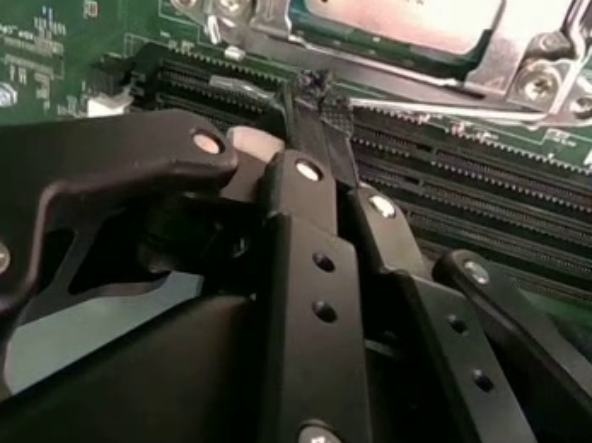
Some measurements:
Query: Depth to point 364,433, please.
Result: 2.8 inches.
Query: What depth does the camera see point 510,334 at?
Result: 4.3 inches.
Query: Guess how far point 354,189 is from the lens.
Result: 5.1 inches.
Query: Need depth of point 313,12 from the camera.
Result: 5.7 inches.
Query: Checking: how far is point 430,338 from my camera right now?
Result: 3.7 inches.
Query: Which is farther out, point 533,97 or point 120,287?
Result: Point 533,97.
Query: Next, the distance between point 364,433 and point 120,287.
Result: 2.1 inches.
